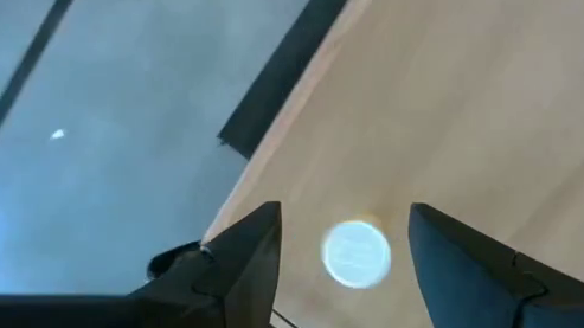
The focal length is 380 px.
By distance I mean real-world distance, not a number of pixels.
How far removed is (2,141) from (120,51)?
60.4 centimetres

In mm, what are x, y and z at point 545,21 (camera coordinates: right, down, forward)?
(134, -75, 191)

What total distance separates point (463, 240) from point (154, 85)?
4.733 ft

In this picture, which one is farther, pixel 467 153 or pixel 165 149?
pixel 165 149

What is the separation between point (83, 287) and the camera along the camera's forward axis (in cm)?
142.8

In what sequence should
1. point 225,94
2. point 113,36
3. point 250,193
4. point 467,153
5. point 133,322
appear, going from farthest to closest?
point 113,36
point 225,94
point 250,193
point 467,153
point 133,322

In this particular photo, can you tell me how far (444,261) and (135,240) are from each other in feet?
4.725

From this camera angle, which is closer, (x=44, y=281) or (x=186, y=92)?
(x=186, y=92)

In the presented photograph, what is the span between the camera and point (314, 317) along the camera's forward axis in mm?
220

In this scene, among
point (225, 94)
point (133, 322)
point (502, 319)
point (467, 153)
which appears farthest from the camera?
point (225, 94)

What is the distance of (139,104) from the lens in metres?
1.404

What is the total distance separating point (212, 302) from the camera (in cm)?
5.7

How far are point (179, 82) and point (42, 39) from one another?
633 millimetres

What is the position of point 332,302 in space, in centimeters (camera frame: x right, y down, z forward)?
(2.3, 7.8, 21.7)

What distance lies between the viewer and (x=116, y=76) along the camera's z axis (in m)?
1.435

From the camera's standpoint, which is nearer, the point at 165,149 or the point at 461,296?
the point at 461,296

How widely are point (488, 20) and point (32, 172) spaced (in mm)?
1710

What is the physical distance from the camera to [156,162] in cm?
137.3

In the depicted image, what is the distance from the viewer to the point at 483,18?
199 mm

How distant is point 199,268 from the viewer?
2.70 inches

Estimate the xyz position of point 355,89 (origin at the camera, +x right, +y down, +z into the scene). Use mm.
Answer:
(37, -43, 217)

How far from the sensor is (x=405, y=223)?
207mm

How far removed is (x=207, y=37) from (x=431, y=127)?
126.8 centimetres
